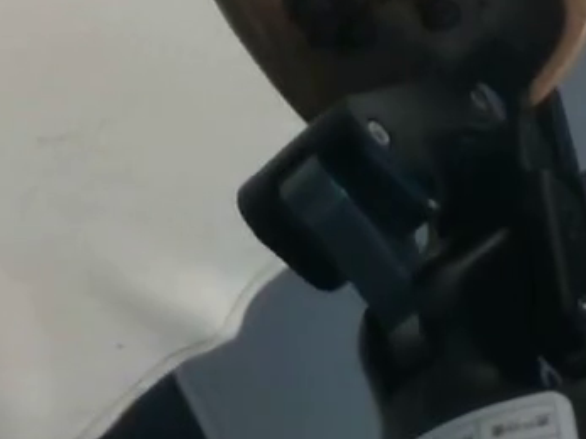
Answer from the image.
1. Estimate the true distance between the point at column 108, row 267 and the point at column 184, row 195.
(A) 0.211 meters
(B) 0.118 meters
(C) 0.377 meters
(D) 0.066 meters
D
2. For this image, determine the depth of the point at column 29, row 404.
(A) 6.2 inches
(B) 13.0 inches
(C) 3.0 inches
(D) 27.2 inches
D
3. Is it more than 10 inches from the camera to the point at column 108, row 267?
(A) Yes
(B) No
A
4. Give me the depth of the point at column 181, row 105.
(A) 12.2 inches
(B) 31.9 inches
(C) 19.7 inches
C
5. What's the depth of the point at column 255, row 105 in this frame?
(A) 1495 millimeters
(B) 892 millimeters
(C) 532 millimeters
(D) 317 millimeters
C
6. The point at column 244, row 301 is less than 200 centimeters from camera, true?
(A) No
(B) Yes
B
